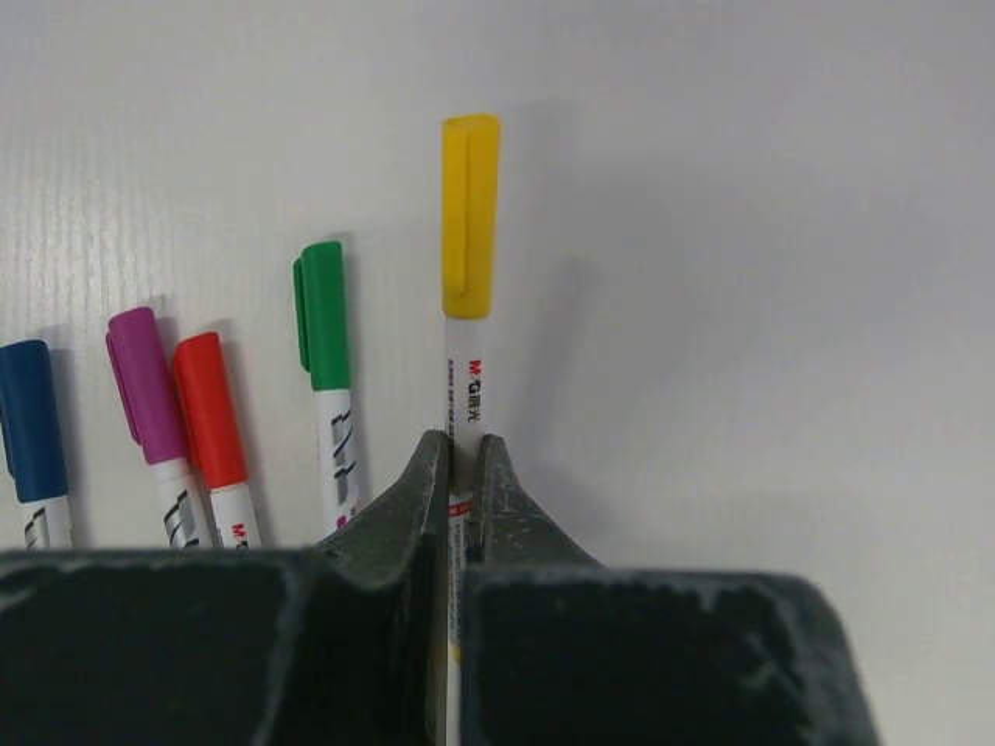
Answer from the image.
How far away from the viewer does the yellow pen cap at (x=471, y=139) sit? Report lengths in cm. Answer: 11.9
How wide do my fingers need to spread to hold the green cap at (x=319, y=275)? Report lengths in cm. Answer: 1.4
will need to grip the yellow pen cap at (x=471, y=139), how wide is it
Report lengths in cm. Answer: 1.1
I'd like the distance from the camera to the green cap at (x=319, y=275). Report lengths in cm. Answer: 17.0
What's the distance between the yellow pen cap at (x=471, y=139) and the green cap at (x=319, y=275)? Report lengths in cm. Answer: 7.0
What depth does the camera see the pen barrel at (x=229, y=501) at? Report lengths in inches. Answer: 6.4
